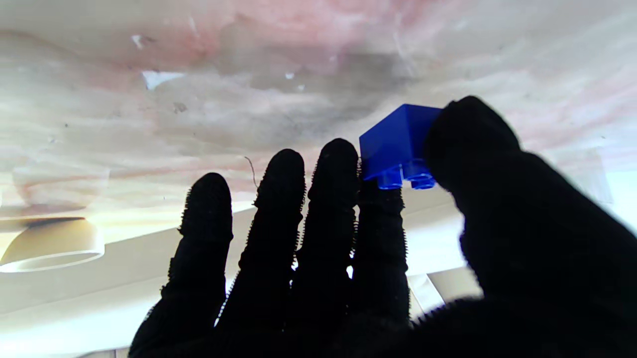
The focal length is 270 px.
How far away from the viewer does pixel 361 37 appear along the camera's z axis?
0.300 feet

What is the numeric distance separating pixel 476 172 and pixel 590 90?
156mm

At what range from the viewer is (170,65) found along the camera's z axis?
95mm

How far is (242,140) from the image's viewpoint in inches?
6.72

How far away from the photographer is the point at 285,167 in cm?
11.1

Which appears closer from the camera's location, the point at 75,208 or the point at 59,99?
the point at 59,99

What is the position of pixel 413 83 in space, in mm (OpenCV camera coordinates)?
(48, -44, 126)

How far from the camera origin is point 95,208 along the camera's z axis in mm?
327

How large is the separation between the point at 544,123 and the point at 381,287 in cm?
19.2

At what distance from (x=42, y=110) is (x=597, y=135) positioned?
1.335 feet

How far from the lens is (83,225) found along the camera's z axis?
1.192 feet

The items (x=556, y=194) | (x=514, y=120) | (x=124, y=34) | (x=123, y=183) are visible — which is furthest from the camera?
(x=123, y=183)

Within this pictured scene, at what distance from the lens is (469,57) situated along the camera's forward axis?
110 millimetres

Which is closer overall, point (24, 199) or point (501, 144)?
point (501, 144)

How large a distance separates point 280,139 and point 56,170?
0.163 metres

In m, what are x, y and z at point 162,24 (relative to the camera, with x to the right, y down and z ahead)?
(-0.042, -0.044, 0.078)

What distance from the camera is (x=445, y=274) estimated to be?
1.311ft

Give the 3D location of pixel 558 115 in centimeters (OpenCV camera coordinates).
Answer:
(17.3, -4.3, 18.7)

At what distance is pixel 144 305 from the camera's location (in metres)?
0.320

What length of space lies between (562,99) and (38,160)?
1.068 feet

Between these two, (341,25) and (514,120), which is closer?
(341,25)

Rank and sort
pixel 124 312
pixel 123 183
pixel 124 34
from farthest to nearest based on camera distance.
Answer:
pixel 124 312, pixel 123 183, pixel 124 34

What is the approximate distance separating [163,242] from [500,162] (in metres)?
0.385
